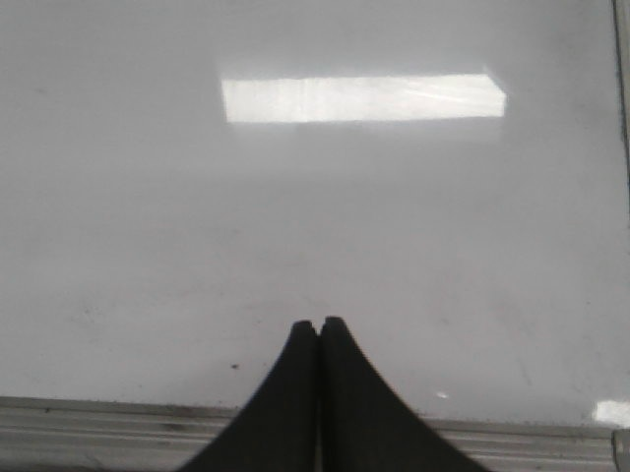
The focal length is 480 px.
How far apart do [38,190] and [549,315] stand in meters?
0.180

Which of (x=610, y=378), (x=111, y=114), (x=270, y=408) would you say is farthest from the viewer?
(x=111, y=114)

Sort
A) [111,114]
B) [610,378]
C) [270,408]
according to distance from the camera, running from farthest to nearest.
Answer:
[111,114] > [610,378] > [270,408]

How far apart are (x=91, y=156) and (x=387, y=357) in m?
0.124

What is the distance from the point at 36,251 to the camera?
0.549 ft

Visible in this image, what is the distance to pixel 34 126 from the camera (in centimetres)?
17.4

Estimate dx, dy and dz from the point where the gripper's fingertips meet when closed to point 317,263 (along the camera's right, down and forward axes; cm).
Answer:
(-0.1, -1.9, 4.8)

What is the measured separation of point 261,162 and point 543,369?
0.117 meters

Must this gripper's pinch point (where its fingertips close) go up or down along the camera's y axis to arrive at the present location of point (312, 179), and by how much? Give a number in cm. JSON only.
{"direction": "up", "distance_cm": 4.8}

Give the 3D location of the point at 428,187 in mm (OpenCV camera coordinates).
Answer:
(39, -14, 169)

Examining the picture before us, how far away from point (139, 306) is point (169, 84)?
0.080m

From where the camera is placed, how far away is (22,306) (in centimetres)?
16.4

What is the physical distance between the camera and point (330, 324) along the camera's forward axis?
0.109m

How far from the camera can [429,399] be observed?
6.13 inches

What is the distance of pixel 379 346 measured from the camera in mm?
159

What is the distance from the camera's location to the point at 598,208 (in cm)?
16.6

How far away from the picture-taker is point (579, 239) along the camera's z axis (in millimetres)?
165

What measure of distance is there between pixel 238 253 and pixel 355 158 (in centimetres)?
5.3

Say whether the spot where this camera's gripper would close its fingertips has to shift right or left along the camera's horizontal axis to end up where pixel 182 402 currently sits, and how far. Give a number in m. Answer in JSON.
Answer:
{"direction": "left", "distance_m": 0.045}

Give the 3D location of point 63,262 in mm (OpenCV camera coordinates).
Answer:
(-88, 12, 167)

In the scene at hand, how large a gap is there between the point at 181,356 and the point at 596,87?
171mm

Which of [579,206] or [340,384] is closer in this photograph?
[340,384]

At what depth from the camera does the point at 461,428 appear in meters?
0.152

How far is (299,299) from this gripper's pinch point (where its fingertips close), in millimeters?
47

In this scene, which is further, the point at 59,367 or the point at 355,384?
the point at 59,367

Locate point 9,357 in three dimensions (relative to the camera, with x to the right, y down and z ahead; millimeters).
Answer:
(-102, 43, 160)
